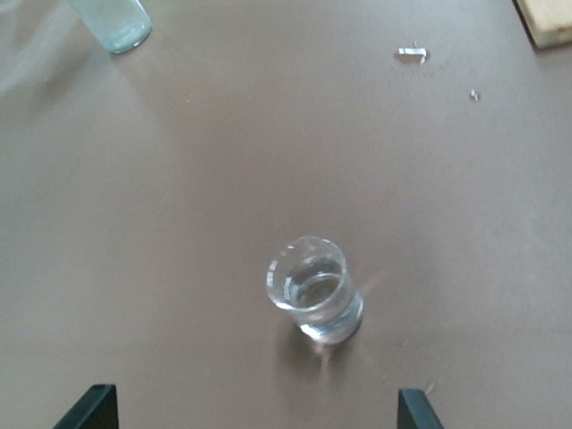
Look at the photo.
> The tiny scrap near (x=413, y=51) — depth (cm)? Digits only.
44.5
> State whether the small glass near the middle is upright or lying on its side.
Standing upright
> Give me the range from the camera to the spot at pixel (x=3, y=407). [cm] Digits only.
37.2
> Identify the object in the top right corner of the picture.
It is the corner of a pale, wood-coloured block or board.
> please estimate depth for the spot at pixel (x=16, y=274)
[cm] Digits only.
45.2
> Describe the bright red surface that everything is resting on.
The surface is not bright red; it is a plain brownish grey.
